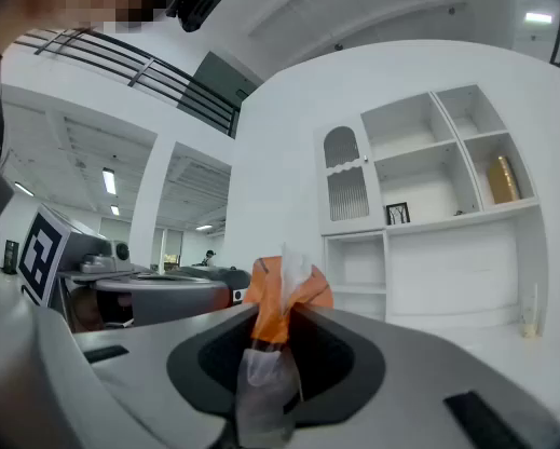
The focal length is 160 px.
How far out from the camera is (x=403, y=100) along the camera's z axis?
1.887ft

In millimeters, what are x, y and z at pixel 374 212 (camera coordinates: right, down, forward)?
(390, -49, 607)

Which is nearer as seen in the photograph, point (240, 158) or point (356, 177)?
point (356, 177)

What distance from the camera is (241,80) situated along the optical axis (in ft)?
7.607

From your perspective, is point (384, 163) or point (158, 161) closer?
point (384, 163)

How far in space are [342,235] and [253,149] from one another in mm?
1558

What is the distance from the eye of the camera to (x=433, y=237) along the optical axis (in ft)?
1.991

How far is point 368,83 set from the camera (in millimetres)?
927

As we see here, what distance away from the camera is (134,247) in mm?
1100

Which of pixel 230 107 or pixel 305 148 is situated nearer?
pixel 305 148

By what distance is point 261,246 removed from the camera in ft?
4.543

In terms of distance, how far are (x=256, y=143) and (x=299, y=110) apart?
2.081 feet

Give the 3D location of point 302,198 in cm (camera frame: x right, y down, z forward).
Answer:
(16.8, -19.6, 118.2)

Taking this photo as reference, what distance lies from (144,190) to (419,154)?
1.967m

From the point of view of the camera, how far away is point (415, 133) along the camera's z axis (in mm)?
684

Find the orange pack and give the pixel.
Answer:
[281,295]

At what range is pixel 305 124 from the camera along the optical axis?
4.245 ft

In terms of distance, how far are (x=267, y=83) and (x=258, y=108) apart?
596 mm
